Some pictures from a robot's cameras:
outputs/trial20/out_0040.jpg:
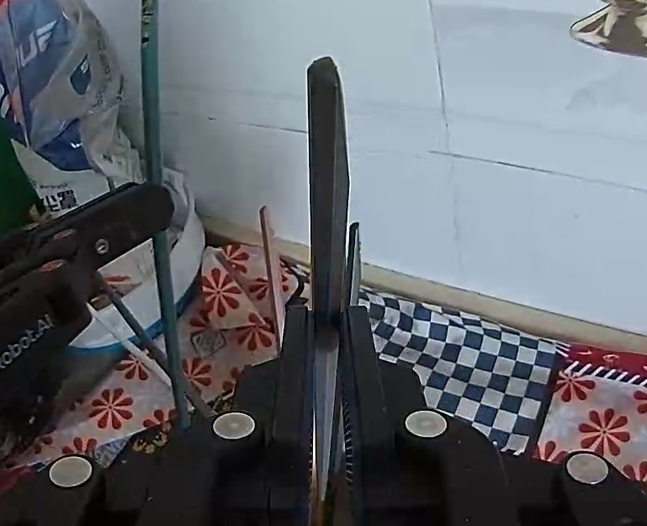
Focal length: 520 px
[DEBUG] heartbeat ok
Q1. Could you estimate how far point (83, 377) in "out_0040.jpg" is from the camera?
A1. Roughly 43.5 centimeters.

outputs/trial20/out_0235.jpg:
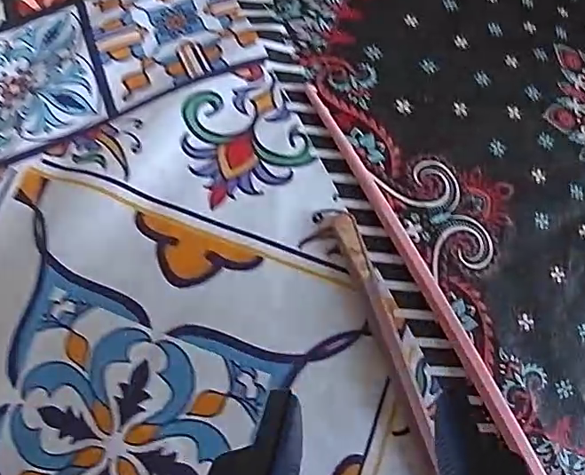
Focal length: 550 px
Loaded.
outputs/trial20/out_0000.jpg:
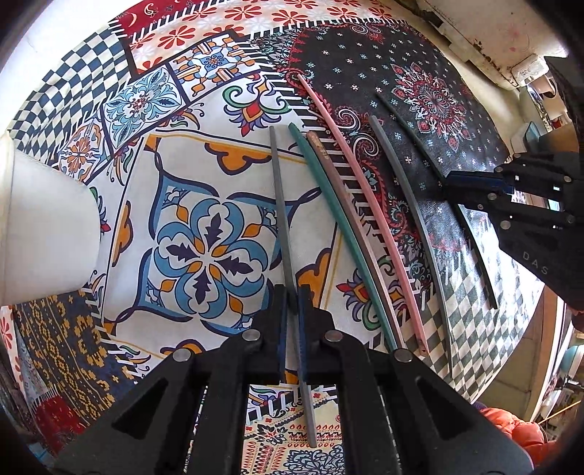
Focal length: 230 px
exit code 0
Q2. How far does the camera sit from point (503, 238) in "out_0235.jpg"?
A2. I'd estimate 17.9 centimeters.

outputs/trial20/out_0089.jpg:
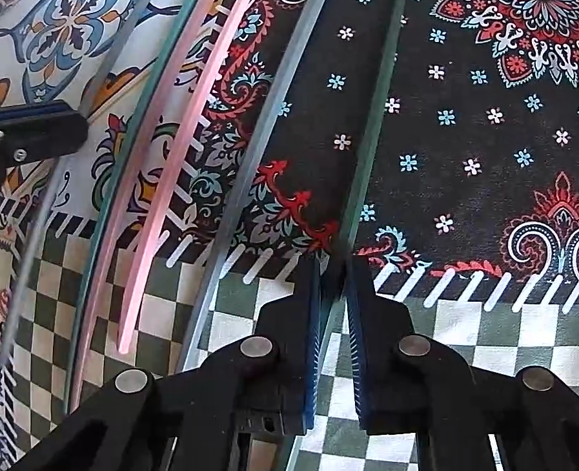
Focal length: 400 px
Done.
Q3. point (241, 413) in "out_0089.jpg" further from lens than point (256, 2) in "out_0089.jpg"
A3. No

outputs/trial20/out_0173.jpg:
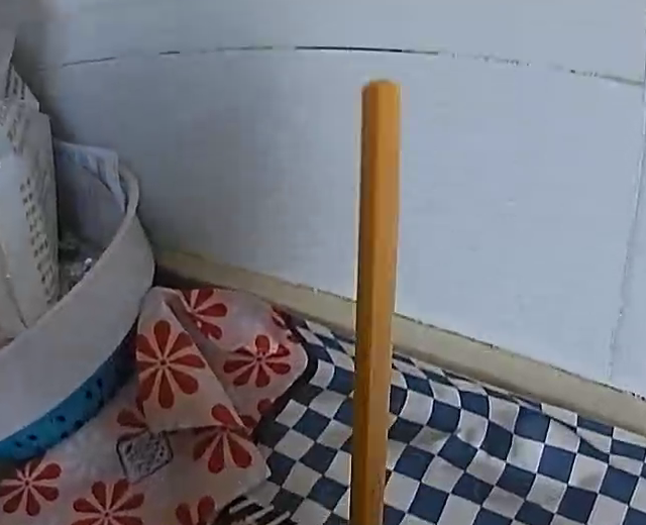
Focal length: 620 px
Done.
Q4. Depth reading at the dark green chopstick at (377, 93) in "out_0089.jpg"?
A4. It's about 13.6 centimeters away.

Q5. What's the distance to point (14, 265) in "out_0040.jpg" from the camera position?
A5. It's roughly 13.1 centimeters from the lens.

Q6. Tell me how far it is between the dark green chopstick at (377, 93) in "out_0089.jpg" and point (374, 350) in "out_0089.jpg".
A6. It comes to 9.4 centimeters.

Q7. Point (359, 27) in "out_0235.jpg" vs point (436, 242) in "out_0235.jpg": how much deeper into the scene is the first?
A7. 3.2 centimeters.

